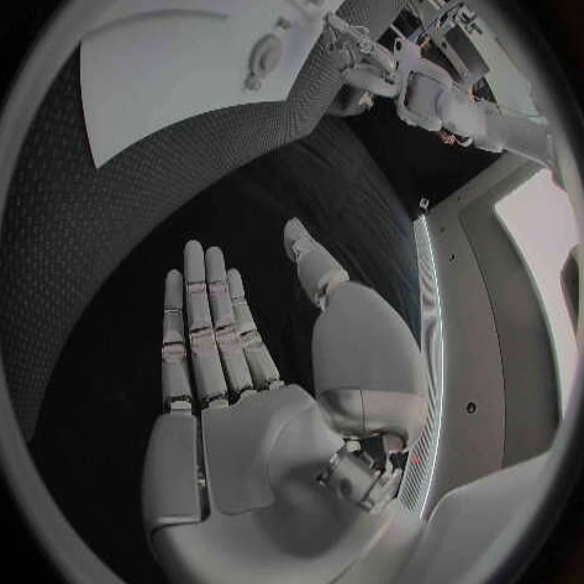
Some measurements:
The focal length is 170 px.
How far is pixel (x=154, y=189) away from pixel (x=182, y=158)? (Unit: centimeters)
5.7 cm.

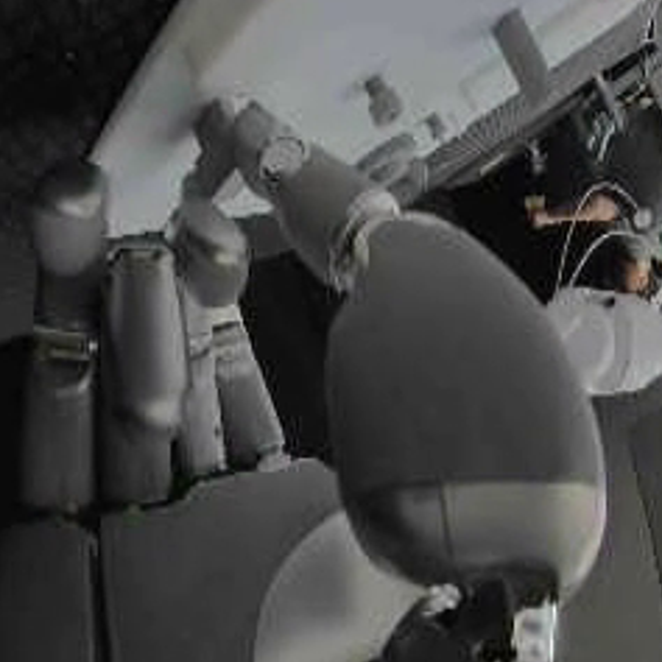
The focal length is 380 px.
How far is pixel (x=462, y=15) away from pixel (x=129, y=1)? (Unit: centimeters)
11.3 cm.

